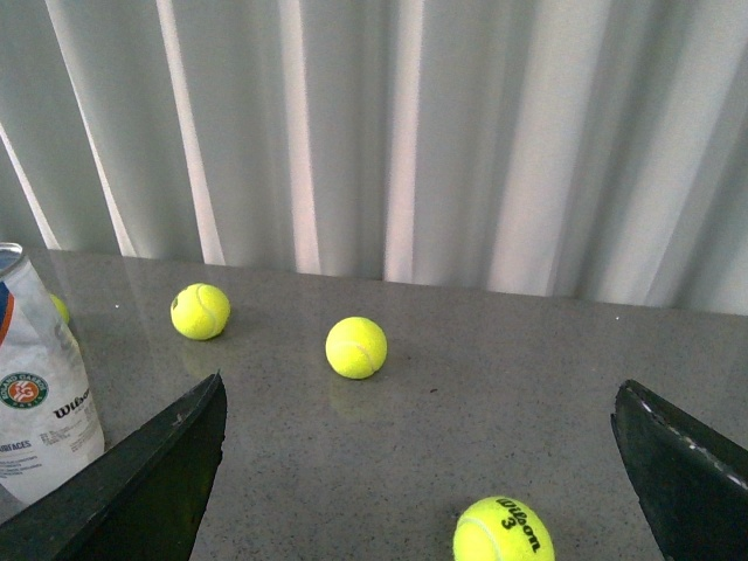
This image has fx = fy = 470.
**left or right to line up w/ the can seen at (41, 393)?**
left

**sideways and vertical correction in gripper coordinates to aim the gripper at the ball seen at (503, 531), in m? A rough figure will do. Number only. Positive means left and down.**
(-0.07, 0.21)

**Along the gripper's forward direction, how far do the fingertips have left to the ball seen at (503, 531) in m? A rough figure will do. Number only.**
0.10

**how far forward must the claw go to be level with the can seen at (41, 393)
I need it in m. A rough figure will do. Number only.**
0.16

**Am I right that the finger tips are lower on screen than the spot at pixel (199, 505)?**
no

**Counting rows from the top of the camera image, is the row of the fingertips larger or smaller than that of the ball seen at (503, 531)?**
smaller

